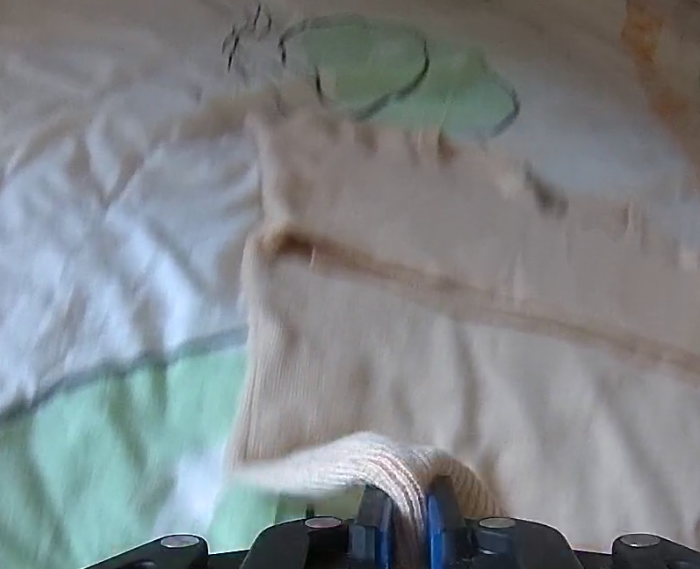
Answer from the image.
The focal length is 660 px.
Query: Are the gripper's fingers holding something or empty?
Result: Holding some fabric
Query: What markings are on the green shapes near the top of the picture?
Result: They have dark, curved outlines drawn around parts of them.
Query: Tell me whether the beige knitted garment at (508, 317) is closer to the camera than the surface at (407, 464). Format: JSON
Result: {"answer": false}
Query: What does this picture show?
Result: A black gripper with blue on its fingers is pinching the edge of a beige ribbed knit item lying on a white and green printed cloth.
